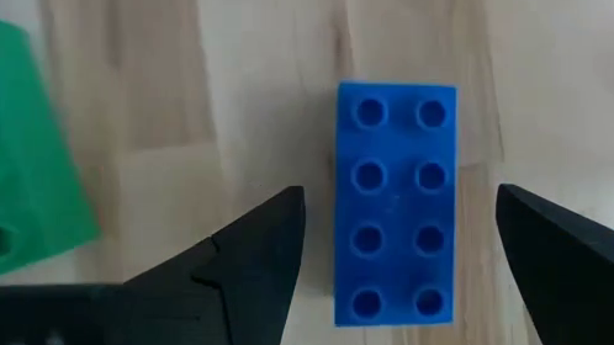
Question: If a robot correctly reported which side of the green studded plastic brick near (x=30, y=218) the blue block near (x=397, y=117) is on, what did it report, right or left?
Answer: right

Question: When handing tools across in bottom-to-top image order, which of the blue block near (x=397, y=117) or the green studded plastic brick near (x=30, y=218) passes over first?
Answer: the green studded plastic brick

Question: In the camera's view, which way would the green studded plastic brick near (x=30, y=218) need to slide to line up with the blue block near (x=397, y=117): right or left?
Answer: right

